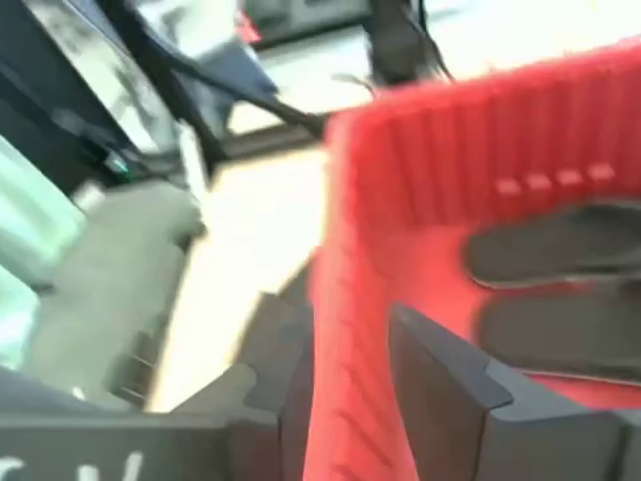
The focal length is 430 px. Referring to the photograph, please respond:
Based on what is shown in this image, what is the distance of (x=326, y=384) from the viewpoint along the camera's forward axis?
10.88 inches

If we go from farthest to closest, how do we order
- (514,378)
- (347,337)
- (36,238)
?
(36,238), (347,337), (514,378)

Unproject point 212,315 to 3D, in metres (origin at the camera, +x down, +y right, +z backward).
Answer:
(0.105, -0.150, -0.600)

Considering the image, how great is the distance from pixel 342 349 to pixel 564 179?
1.105 ft

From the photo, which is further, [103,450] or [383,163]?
[383,163]

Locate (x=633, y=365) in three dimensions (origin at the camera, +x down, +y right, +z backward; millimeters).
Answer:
(107, 269, -370)

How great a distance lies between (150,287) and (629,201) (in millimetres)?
640

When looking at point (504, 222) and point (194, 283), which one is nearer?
point (504, 222)

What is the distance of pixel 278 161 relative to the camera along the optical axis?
771mm

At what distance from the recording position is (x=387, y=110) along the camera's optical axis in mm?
440

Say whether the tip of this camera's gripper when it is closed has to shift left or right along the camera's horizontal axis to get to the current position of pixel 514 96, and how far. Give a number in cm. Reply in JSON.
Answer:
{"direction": "right", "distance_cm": 17.5}

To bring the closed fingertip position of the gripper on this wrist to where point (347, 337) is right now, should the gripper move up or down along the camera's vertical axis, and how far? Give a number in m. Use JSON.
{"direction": "down", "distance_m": 0.049}

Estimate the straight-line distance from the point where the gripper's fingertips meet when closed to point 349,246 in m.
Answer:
0.247

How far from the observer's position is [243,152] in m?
0.809

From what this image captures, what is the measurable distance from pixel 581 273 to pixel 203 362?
44.9cm

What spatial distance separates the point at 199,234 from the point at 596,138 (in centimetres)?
55.9

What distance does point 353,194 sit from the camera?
1.334 ft

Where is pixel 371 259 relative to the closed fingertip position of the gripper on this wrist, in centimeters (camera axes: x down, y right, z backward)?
(0.0, 4.2, -32.5)

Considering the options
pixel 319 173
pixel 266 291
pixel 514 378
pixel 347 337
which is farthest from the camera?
pixel 319 173

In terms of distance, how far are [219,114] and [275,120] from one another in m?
0.126

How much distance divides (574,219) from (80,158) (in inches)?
33.34

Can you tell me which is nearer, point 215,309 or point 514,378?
point 514,378

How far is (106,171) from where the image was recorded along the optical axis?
2.872 feet

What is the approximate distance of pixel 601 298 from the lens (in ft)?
1.372

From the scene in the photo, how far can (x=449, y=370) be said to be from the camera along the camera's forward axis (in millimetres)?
70

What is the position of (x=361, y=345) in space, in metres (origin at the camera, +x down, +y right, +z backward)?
(0.081, 0.031, -0.333)

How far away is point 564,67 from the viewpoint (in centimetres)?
38.7
